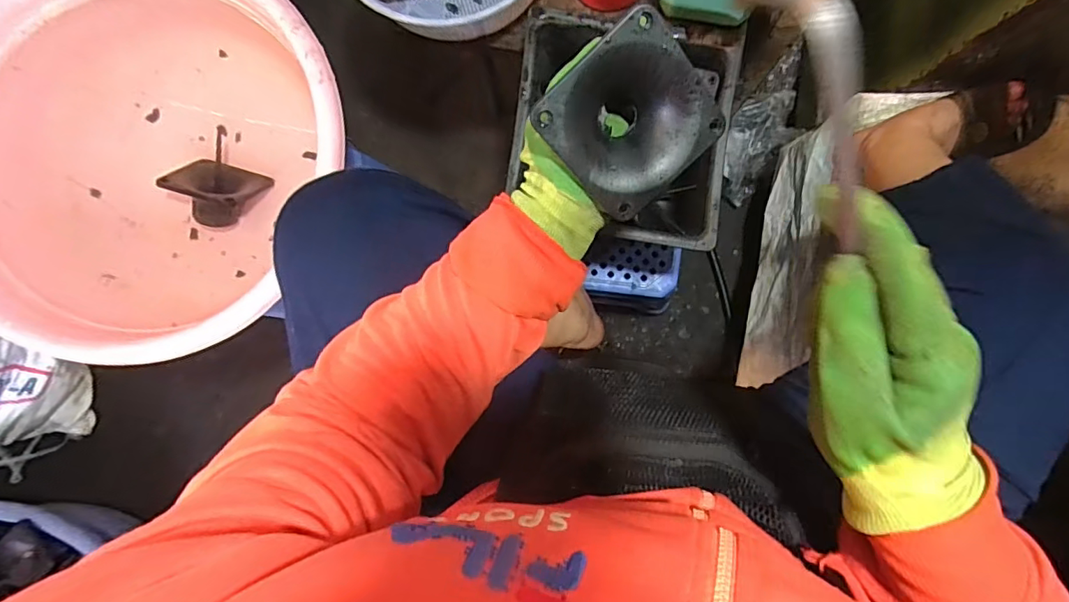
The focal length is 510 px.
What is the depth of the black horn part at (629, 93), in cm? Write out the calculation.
Edge pixels: (563, 167), (691, 61)
Physical span ≈ 10.6 cm
Apparent span = √((691 - 563)² + (167 - 61)²) = 166 px
Distance from the camera = focal length · physical span / apparent span = 510 · 10.6 / 166 = 32.6 cm
